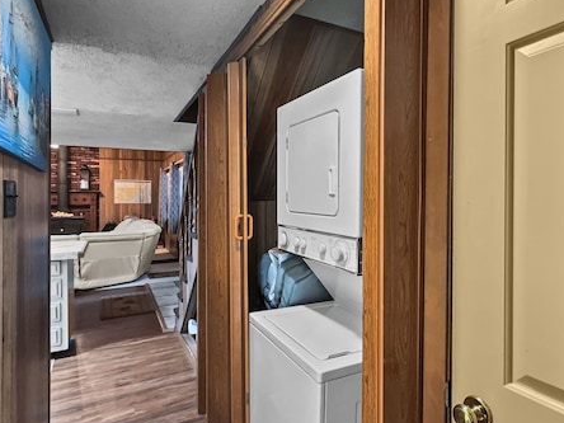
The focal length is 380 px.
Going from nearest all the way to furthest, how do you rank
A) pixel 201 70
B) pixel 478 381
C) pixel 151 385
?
pixel 478 381 < pixel 201 70 < pixel 151 385

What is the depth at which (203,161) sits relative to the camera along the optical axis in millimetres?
2287

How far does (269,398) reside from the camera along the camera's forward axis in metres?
1.53

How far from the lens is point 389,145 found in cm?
89

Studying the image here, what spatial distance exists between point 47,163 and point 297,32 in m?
1.40

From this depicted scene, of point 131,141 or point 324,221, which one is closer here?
point 324,221

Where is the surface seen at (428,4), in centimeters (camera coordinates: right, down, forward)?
(34, -48, 91)

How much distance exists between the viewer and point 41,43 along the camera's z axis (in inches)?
59.8

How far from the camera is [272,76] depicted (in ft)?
7.01

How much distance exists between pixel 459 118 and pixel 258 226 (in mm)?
1829

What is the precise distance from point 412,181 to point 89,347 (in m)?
3.72

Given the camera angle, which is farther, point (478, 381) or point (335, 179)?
point (335, 179)

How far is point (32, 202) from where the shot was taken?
1554 millimetres

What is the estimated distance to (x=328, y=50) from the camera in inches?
81.4

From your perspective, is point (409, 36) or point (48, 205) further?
point (48, 205)

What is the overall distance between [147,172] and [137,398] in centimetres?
803

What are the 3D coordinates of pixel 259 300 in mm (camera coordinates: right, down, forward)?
(-142, 578, 2383)

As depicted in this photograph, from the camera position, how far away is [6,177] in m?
1.13

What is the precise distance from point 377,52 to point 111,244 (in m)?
5.91

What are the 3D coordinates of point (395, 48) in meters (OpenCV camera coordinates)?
(0.26, -0.37, 0.89)

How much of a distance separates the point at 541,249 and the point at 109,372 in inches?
130

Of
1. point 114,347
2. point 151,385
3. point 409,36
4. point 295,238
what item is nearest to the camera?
point 409,36

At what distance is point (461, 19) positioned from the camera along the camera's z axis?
2.72ft
